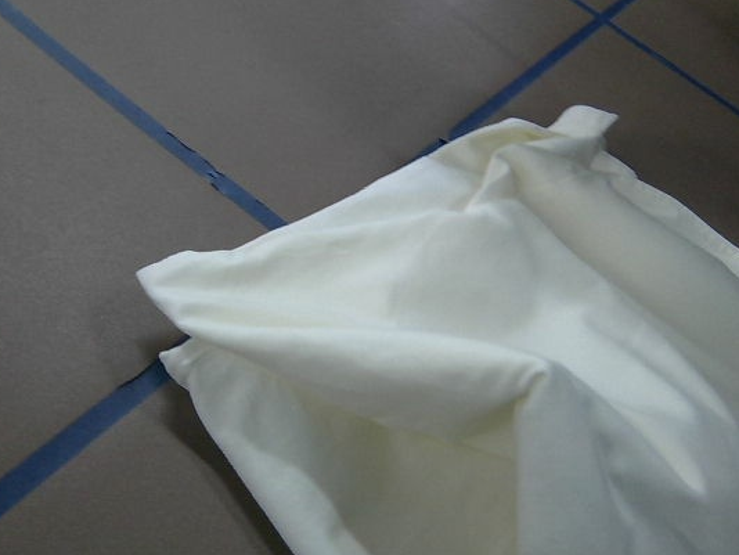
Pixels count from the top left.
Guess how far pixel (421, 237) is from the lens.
29.3 cm or so.
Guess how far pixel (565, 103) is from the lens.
45.0 cm or so.
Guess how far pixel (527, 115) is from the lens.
42.5 cm or so.
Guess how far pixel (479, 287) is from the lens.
28.8 cm or so.
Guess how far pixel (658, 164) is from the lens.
44.0 cm or so.
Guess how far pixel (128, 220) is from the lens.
27.2 cm or so.
